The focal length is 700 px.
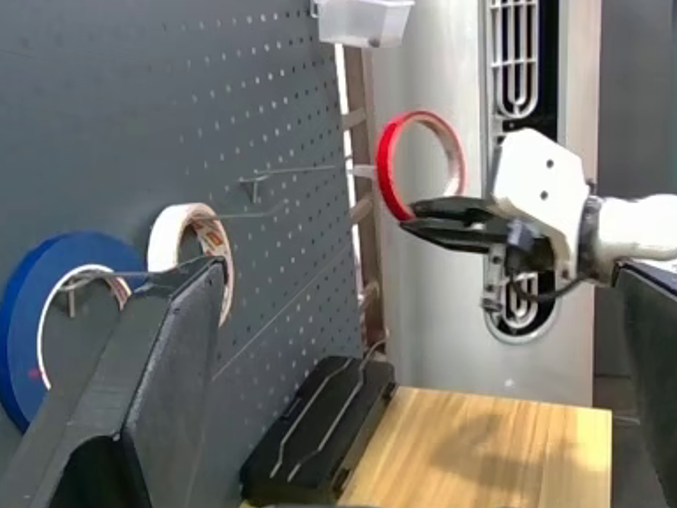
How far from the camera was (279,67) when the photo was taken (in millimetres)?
625

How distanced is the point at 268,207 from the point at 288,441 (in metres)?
0.203

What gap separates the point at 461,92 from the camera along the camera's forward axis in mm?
916

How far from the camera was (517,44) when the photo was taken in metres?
0.903

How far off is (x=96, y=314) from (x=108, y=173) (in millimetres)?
83

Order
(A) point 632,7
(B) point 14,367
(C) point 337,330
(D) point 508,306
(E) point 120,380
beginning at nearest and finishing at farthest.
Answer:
(E) point 120,380 → (B) point 14,367 → (C) point 337,330 → (D) point 508,306 → (A) point 632,7

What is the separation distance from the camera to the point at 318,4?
0.680 metres

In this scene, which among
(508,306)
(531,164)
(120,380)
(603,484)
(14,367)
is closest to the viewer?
(120,380)

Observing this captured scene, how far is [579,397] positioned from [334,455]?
24.22 inches

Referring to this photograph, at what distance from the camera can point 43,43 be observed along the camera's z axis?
1.201 ft

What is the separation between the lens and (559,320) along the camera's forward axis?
0.989m

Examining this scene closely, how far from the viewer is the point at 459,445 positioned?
62.5cm

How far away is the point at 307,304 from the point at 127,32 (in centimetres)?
34.2

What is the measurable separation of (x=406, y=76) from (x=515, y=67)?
0.146 m

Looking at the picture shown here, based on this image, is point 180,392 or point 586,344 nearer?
point 180,392

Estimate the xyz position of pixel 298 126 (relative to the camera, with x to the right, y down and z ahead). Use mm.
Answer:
(-38, -122, 665)

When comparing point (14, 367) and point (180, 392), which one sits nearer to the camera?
point (180, 392)

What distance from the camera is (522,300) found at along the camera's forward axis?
98.3 cm

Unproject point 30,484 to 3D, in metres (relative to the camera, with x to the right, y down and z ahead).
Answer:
(-0.032, 0.024, 0.073)

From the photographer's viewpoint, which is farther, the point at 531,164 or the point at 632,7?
the point at 632,7

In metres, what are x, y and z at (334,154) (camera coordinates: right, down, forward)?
(-0.005, -0.108, 0.753)

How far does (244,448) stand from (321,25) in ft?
1.336

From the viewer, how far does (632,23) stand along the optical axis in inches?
61.01
